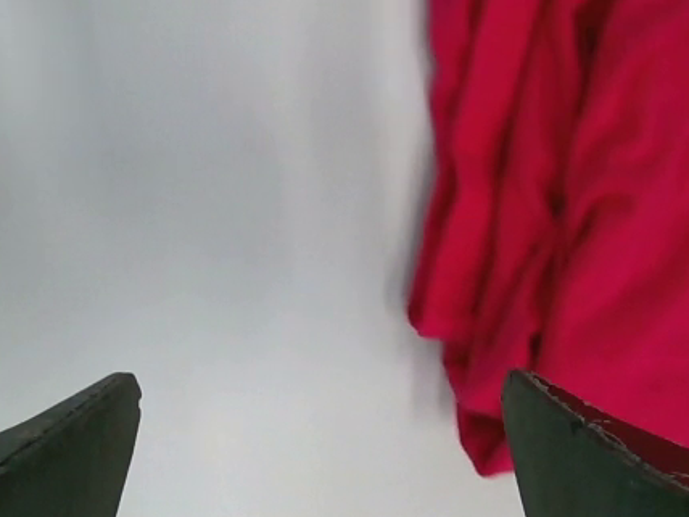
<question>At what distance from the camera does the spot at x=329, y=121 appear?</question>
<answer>approx. 0.223 m</answer>
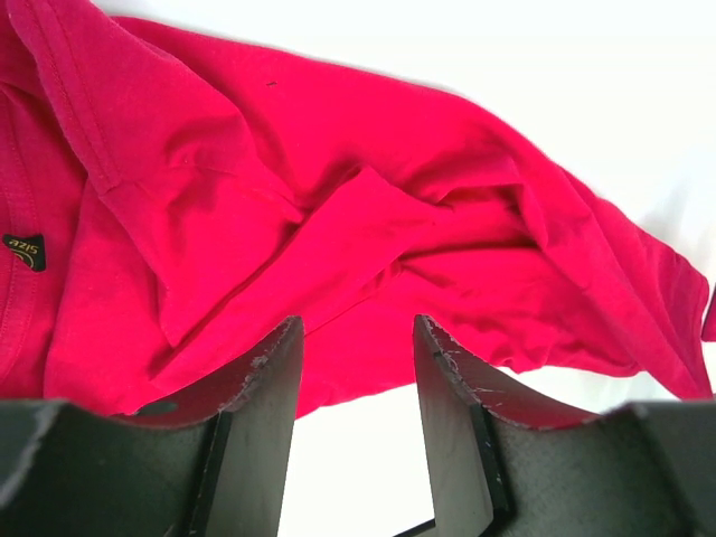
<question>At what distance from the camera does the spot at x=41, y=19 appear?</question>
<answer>approx. 0.142 m</answer>
